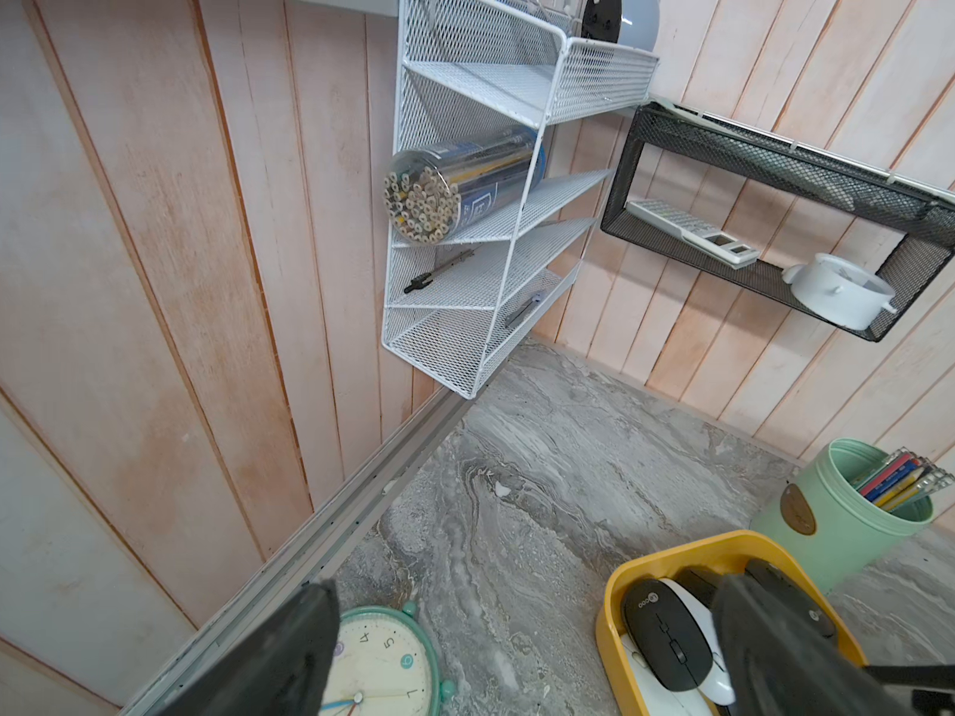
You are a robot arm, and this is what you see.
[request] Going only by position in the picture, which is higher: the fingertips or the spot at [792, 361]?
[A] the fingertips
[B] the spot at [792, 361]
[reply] B
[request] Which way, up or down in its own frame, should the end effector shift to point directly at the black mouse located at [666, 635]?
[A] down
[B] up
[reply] A
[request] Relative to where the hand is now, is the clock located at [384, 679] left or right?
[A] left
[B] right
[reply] A
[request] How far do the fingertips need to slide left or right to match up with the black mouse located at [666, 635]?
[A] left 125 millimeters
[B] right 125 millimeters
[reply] B
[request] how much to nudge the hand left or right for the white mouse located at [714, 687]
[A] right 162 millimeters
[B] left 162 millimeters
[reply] A
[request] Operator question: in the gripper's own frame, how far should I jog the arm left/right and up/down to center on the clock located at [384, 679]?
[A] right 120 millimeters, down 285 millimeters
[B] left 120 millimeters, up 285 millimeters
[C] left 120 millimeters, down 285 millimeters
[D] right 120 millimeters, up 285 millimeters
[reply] C
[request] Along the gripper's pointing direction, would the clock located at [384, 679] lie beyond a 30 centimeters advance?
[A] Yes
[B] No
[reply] B
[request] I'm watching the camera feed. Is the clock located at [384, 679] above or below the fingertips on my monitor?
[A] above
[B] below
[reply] B
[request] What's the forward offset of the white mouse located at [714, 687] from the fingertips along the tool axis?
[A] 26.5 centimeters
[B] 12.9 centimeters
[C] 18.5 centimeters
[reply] B
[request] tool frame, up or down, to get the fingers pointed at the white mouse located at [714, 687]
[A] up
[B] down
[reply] B
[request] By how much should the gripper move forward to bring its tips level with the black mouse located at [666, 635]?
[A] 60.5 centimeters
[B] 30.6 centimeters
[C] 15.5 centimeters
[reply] C
